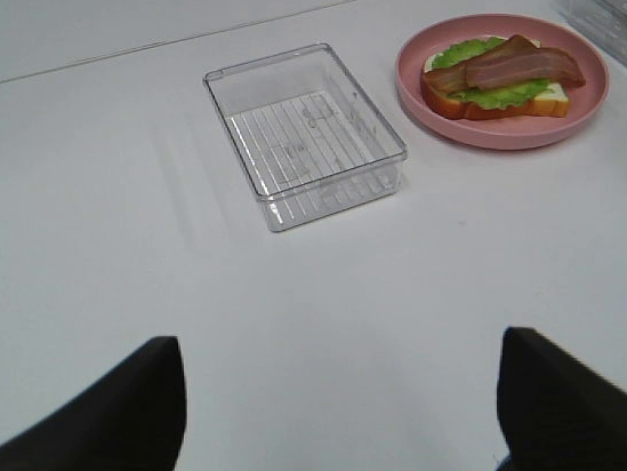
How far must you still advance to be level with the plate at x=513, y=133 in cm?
40.7 centimetres.
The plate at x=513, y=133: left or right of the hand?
Right.
